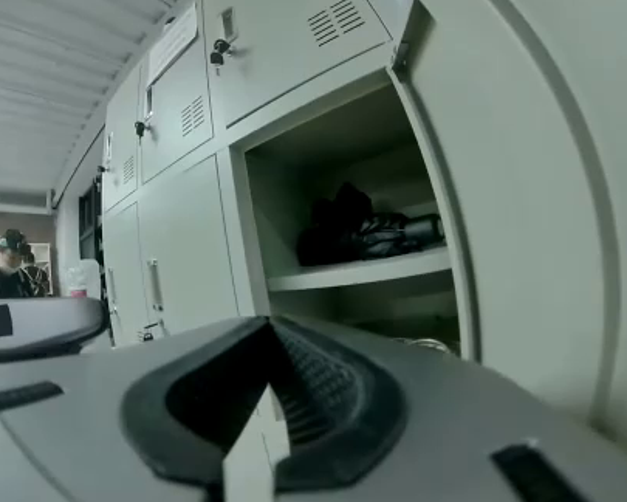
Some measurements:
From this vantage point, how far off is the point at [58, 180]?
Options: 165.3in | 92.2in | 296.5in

92.2in

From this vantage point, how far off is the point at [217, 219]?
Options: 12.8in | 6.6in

12.8in

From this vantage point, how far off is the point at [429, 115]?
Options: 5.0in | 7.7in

7.7in

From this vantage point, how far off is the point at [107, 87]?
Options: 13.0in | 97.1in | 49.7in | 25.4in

49.7in

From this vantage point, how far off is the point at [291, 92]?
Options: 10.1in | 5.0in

10.1in

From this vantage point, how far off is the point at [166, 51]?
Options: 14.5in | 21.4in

14.5in

